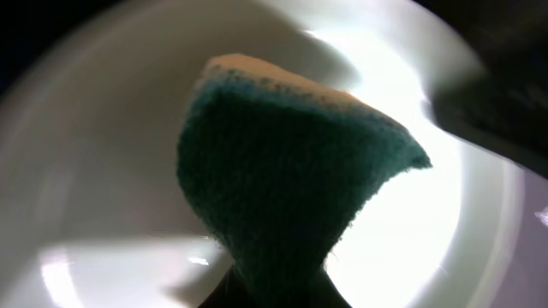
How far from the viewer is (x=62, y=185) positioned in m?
0.09

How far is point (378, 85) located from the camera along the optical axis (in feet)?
0.34

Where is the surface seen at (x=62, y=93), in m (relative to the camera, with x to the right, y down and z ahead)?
(-0.062, -0.018, 0.080)

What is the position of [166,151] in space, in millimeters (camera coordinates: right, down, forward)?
(-36, -1, 92)

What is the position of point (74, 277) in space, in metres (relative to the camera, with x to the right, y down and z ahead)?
(-0.070, 0.043, 0.096)

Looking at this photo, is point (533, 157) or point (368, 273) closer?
point (533, 157)

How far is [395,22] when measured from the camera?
0.319 feet

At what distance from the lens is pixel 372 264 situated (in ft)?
0.42

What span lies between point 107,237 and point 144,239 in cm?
1.2

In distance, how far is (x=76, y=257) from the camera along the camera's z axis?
3.70 inches

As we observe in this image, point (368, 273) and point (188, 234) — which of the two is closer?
point (188, 234)

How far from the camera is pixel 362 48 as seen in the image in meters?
0.10

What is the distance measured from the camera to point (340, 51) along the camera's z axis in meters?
0.10

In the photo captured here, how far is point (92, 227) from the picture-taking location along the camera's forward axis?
9.2 centimetres

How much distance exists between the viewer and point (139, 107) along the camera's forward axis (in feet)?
0.28

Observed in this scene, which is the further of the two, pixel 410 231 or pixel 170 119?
pixel 410 231

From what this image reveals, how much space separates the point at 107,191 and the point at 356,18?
0.10 m

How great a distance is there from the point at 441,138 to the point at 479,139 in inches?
0.78

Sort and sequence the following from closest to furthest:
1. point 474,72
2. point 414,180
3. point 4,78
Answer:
point 4,78 → point 474,72 → point 414,180

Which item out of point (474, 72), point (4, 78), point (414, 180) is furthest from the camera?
point (414, 180)

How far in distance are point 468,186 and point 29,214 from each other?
174 mm

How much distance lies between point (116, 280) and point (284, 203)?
0.248 ft

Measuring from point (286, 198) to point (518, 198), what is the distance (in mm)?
141
